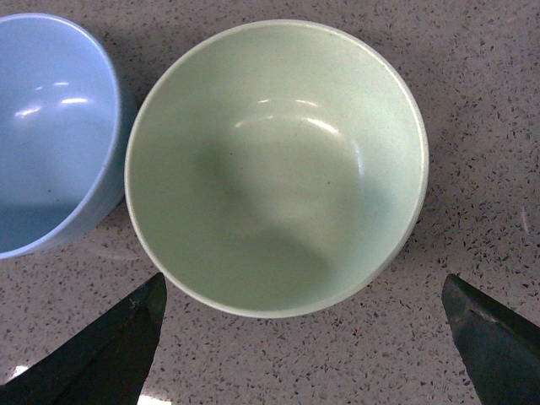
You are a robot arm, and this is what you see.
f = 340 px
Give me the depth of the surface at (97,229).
8.6 in
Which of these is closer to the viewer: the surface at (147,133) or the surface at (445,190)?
the surface at (147,133)
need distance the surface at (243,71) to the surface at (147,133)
2.3 in
